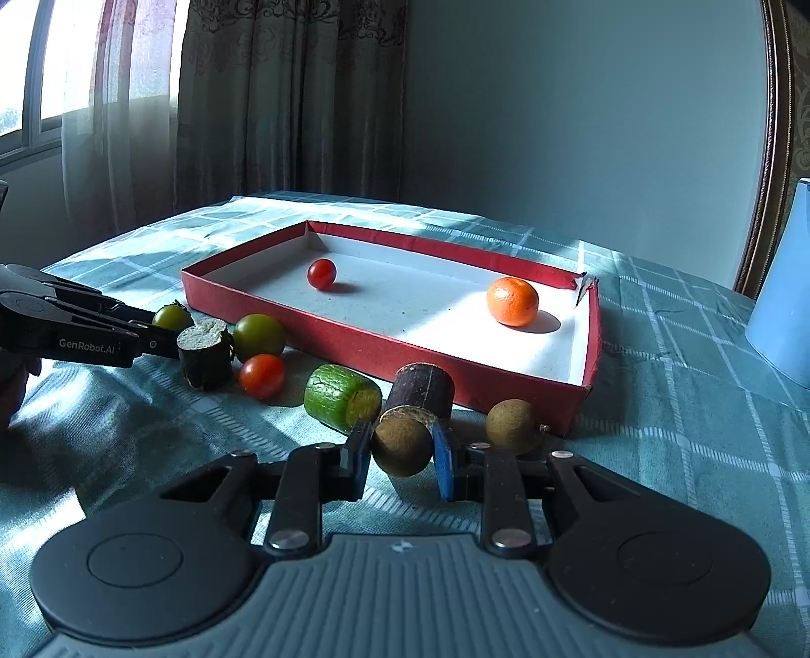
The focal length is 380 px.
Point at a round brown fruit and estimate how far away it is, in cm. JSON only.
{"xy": [400, 442], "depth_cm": 12.4}
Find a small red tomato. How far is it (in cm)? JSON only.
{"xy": [262, 371], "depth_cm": 20.5}
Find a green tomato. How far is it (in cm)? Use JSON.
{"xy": [257, 334], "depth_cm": 22.5}
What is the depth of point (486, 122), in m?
1.090
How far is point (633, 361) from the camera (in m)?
0.266
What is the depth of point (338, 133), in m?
1.172
